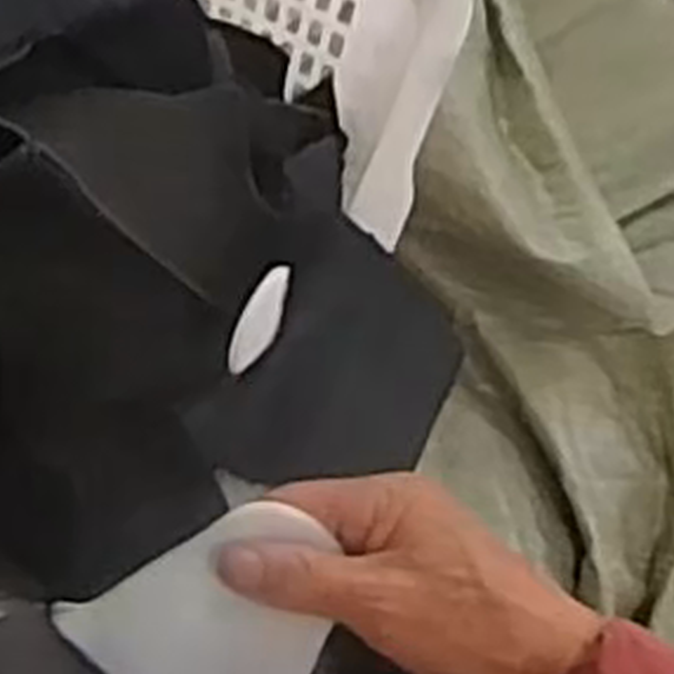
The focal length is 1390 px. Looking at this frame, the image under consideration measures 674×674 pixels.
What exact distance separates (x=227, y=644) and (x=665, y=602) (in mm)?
422

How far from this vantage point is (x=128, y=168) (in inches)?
26.61

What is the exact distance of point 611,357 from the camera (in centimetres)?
87.6

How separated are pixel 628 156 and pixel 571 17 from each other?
0.318 feet

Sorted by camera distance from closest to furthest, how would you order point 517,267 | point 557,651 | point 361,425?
1. point 557,651
2. point 361,425
3. point 517,267

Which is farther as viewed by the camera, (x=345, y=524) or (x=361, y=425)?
(x=361, y=425)

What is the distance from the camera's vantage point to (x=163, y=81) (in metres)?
0.687

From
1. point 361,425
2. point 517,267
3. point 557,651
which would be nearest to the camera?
point 557,651

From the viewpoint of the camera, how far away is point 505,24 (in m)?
0.919

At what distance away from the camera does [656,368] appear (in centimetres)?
86.2

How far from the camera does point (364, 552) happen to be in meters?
0.498

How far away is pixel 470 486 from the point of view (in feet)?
2.678

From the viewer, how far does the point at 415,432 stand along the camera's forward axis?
0.656m

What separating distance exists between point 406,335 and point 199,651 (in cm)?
21.6

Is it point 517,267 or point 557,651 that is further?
point 517,267

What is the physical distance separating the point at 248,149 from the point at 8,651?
0.316 metres

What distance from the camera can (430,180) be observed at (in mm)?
825

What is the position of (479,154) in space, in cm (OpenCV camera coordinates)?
(8.1, -10.4, 83.0)

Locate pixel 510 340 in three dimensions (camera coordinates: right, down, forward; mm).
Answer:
(103, 3, 846)

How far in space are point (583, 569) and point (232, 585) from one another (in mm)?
372

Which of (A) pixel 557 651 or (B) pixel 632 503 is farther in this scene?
(B) pixel 632 503

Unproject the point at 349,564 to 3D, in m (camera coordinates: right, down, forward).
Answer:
(0.005, 0.080, 0.486)

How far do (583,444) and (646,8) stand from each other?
1.006 ft
